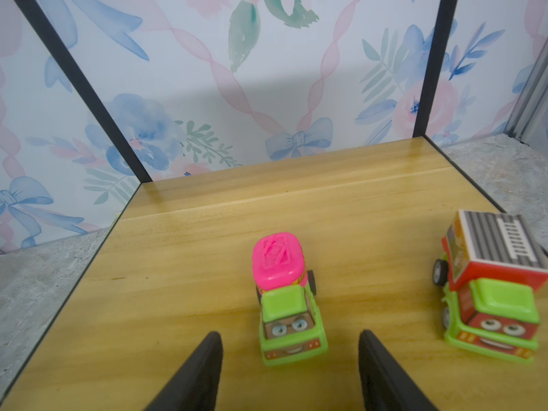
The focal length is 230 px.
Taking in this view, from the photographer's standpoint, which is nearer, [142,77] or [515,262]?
[515,262]

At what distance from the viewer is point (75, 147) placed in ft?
1.427

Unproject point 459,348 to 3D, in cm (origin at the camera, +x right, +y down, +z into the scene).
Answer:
(8.3, 6.0, 9.5)

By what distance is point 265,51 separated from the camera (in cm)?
38.1

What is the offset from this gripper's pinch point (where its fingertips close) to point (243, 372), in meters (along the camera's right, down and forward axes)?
(-0.020, 0.020, 0.015)

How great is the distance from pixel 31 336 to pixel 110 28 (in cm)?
43.4

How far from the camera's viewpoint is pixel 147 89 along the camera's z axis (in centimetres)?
39.6

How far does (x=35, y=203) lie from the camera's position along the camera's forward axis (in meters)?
0.488

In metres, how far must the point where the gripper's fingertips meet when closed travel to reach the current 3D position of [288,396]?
0.025

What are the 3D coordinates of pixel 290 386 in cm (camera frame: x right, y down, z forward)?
(0.7, 7.5, 9.9)

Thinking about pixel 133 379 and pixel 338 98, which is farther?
pixel 338 98

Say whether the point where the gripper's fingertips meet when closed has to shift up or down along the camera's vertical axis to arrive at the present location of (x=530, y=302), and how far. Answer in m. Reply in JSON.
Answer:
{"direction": "up", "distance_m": 0.019}

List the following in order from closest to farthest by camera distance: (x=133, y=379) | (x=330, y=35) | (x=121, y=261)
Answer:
(x=133, y=379)
(x=121, y=261)
(x=330, y=35)

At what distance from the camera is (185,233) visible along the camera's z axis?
0.605 ft

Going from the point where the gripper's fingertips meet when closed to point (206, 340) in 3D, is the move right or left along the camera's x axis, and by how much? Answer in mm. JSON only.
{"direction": "left", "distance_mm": 31}

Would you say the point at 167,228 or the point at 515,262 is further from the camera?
the point at 167,228

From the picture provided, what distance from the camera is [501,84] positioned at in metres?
0.453

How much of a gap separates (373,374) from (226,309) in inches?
3.27

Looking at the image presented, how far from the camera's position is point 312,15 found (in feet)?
1.179

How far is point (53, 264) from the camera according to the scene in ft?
1.520

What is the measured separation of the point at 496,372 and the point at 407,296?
0.041 meters

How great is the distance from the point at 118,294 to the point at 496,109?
0.728 m

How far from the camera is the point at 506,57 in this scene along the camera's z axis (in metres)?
0.423

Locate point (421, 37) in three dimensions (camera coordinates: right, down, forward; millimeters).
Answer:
(259, -276, 391)

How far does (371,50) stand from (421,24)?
0.090 meters

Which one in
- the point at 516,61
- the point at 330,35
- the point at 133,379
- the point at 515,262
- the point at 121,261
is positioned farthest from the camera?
the point at 516,61
